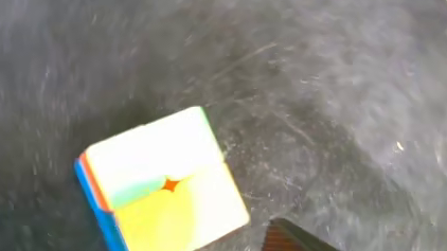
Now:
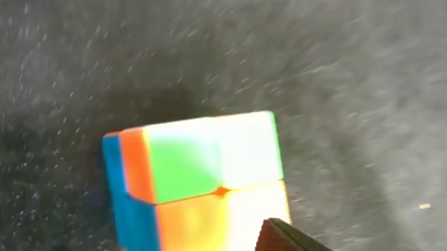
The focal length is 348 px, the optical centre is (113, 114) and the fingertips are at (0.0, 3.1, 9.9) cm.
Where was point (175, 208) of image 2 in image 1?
[130, 210]
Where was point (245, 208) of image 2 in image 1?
[196, 194]
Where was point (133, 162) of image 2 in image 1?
[91, 179]
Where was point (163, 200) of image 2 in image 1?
[118, 206]
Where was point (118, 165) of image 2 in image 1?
[87, 185]
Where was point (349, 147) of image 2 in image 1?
[310, 111]
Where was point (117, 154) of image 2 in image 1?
[83, 175]
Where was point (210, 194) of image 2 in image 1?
[160, 189]
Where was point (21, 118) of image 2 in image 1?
out of view
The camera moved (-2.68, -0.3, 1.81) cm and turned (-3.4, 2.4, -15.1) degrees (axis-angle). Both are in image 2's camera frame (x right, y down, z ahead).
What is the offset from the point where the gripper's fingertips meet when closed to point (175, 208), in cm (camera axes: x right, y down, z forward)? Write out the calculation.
Match in image 1: (130, 210)
Lens distortion: small
Without the rotation = (130, 210) rotated by (3.4, -2.4, 15.1) degrees = (93, 188)
Disparity in x = 93 − 175 = -82 px
Pixels from centre = 93 − 113 = -20 px
Depth = (focal length × move right − pixels from centre × move ahead) ÷ disparity = (348 × (-2.68) − (-20) × 1.81) ÷ (-82) = (-932.64 − (-36.2)) ÷ (-82) = -896.44 ÷ (-82) = 10.9 cm
Right of the camera = (x − centre x) × depth ÷ focal length = (175 − 113) × 10.9 ÷ 348 = 1.9 cm
Down from the camera = (y − centre y) × depth ÷ focal length = (208 − 114) × 10.9 ÷ 348 = 2.9 cm
Offset = (right, down, depth) − fingertips = (1.9, 2.9, 10.9) − (0.0, 3.1, 9.9) = (1.9, -0.2, 1.0) cm
Between the fingers? maybe
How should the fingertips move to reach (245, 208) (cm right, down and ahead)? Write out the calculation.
Match in image 1: (196, 194)
Lens distortion: small
Without the rotation = (196, 194) rotated by (3.4, -2.4, 15.1) degrees = (159, 189)
Disparity in x = 159 − 245 = -86 px
Pixels from centre = 159 − 113 = 46 px
Depth = (focal length × move right − pixels from centre × move ahead) ÷ disparity = (348 × (-2.68) − 46 × 1.81) ÷ (-86) = (-932.64 − 83.26) ÷ (-86) = -1015.9 ÷ (-86) = 11.8 cm
Right of the camera = (x − centre x) × depth ÷ focal length = (245 − 113) × 11.8 ÷ 348 = 4.5 cm
Down from the camera = (y − centre y) × depth ÷ focal length = (208 − 114) × 11.8 ÷ 348 = 3.2 cm
Offset = (right, down, depth) − fingertips = (4.5, 3.2, 11.8) − (0.0, 3.1, 9.9) = (4.5, 0.1, 1.9) cm
Between the fingers? no
